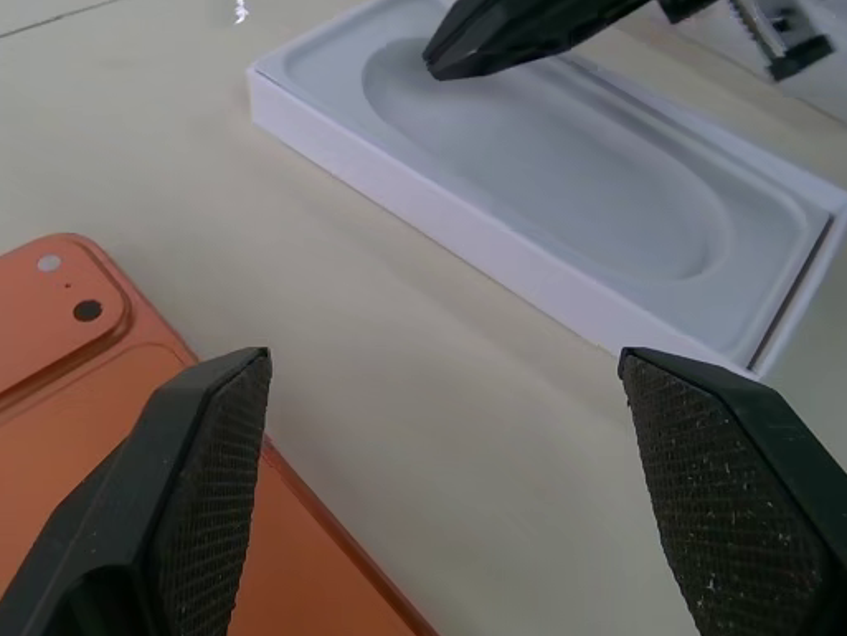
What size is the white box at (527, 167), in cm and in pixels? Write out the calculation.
Physical size ≈ 17.9 cm
Edges: (291, 44), (803, 311)
Apparent size = √((803 − 291)² + (311 − 44)²) = 577 px
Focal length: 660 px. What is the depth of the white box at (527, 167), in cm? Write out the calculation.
Distance from the camera = focal length × physical size / apparent size = 660 × 17.9 / 577 = 20.5 cm
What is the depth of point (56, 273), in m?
0.167
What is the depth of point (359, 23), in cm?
23.5
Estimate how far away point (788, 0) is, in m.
0.160
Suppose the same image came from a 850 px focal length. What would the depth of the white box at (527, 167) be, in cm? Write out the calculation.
Distance from the camera = focal length × physical size / apparent size = 850 × 17.9 / 577 = 26.4 cm
